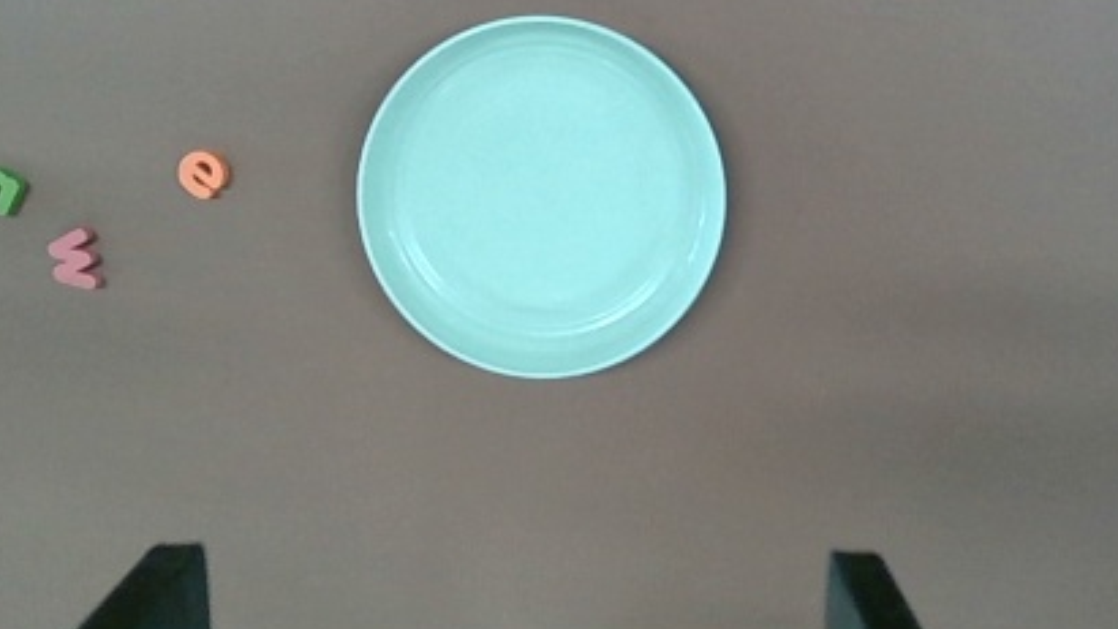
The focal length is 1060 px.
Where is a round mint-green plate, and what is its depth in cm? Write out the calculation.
Location: (539, 159)
Endpoints: (360, 197), (724, 197)
Apparent size = 724 − 360 = 364 px
Physical size ≈ 19.8 cm
Distance = focal length × physical size ÷ apparent size = 1060 × 19.8 ÷ 364 = 57.7 cm
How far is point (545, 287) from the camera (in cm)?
59.7
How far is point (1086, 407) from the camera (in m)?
0.604
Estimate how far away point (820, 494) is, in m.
0.619
